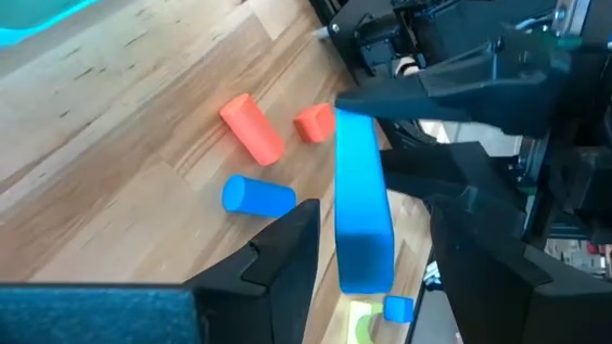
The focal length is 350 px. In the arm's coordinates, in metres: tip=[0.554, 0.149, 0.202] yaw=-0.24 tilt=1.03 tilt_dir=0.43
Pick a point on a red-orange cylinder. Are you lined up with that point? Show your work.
Red-orange cylinder: at (252, 129)
Going straight down, the gripper lands at: (119, 224)
Error right in the image ≈ 0.085 m
Error up in the image ≈ 0.082 m
Image right, in the arm's axes = (cos(yaw), sin(yaw)) = (cos(-0.24), sin(-0.24)) = (0.971, -0.238)
Image up, in the arm's axes = (-sin(yaw), cos(yaw)) = (0.238, 0.971)
Move = error right · image right + error up · image up = 0.085 · (0.971, -0.238) + 0.082 · (0.238, 0.971) = (0.102, 0.059) m
Target = tip + move = (0.554, 0.149) + (0.102, 0.059) = (0.656, 0.208) m
Distance to move = √(0.102² + 0.059²) = 0.118 m
Lined up (within 0.02 m)? 0.118 ≥ 0.02, so no
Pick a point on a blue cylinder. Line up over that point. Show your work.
Blue cylinder: at (258, 196)
Going straight down, the gripper lands at: (119, 224)
Error right in the image ≈ 0.095 m
Error up in the image ≈ 0.024 m
Image right, in the arm's axes = (cos(yaw), sin(yaw)) = (cos(-0.24), sin(-0.24)) = (0.971, -0.238)
Image up, in the arm's axes = (-sin(yaw), cos(yaw)) = (0.238, 0.971)
Move = error right · image right + error up · image up = 0.095 · (0.971, -0.238) + 0.024 · (0.238, 0.971) = (0.098, 0.001) m
Target = tip + move = (0.554, 0.149) + (0.098, 0.001) = (0.652, 0.150) m
Distance to move = √(0.098² + 0.001²) = 0.098 m
Lined up before moving (within 0.02 m)? 0.098 ≥ 0.02, so no
